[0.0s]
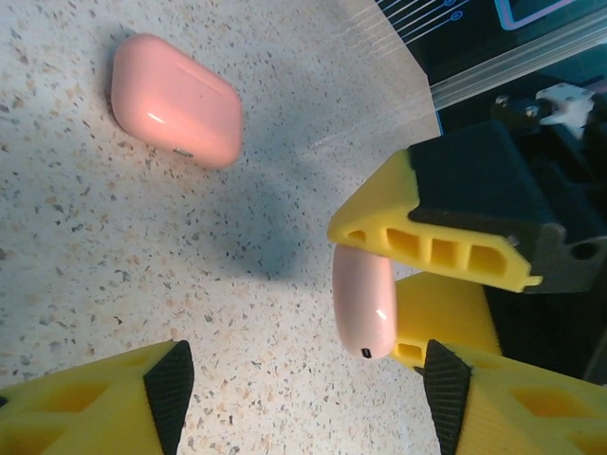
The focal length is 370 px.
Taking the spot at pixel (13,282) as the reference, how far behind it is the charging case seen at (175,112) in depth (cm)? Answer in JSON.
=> {"answer_cm": 4}
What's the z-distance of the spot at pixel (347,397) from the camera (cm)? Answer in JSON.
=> {"answer_cm": 22}
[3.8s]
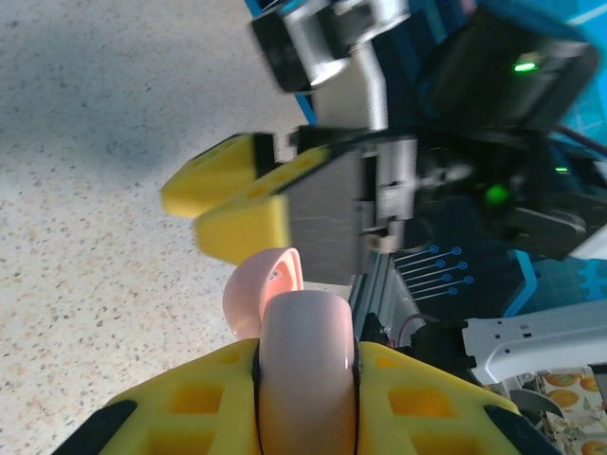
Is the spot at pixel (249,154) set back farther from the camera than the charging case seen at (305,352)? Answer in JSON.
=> {"answer": true}
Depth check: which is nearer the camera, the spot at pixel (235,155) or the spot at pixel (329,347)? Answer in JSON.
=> {"answer": "spot at pixel (329,347)"}
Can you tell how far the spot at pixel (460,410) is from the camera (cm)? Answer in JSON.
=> {"answer_cm": 6}
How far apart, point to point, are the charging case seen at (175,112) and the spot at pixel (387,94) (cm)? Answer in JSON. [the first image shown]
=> {"answer_cm": 37}
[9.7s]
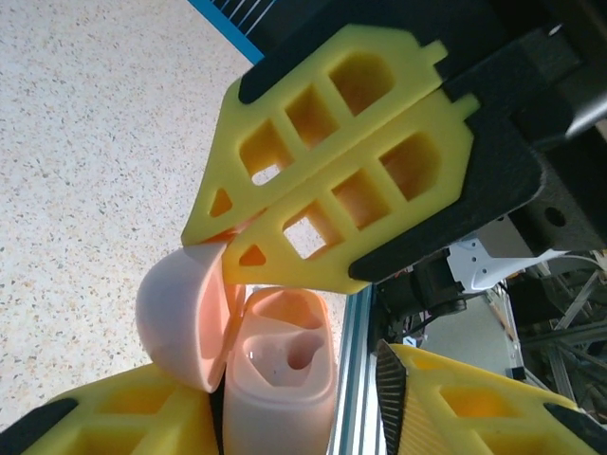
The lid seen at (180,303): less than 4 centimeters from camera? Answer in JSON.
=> {"answer": false}
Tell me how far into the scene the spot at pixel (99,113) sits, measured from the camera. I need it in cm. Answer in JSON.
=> {"answer_cm": 37}
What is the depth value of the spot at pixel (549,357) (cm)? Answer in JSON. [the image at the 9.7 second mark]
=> {"answer_cm": 302}
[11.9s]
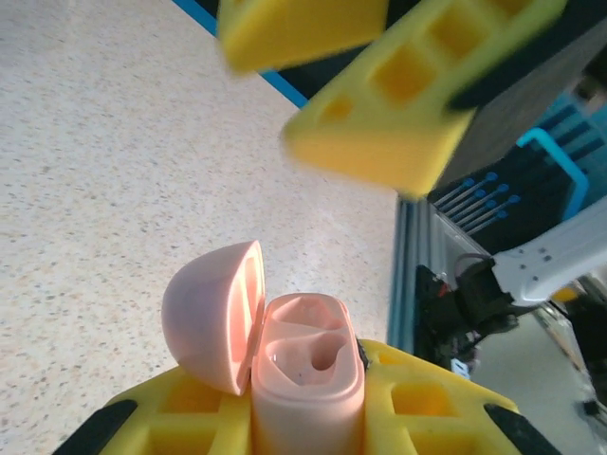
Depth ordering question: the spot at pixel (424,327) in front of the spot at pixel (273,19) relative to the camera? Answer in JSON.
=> {"answer": false}
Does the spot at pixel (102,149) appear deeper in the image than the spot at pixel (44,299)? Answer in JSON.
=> {"answer": true}
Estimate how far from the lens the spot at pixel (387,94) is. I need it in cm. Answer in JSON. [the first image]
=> {"answer_cm": 45}
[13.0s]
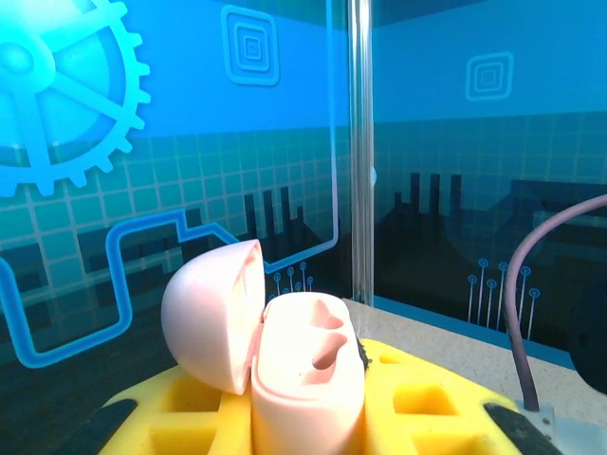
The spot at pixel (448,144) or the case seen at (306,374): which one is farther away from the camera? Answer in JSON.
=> {"answer": "spot at pixel (448,144)"}
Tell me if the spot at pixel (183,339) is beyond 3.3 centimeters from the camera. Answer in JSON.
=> {"answer": true}
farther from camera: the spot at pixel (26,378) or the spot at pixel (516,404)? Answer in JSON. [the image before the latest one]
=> {"answer": "spot at pixel (516,404)"}
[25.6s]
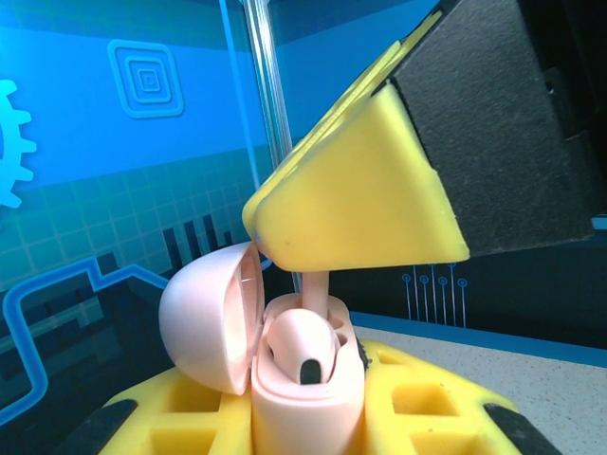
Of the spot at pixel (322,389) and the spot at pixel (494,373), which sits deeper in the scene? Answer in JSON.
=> {"answer": "spot at pixel (494,373)"}
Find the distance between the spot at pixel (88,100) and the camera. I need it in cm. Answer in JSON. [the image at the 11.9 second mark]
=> {"answer_cm": 39}
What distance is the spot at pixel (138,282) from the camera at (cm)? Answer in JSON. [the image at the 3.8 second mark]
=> {"answer_cm": 26}
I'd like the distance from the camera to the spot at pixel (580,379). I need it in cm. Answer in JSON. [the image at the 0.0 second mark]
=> {"answer_cm": 12}
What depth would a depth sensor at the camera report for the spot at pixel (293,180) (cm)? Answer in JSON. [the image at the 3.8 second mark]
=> {"answer_cm": 14}
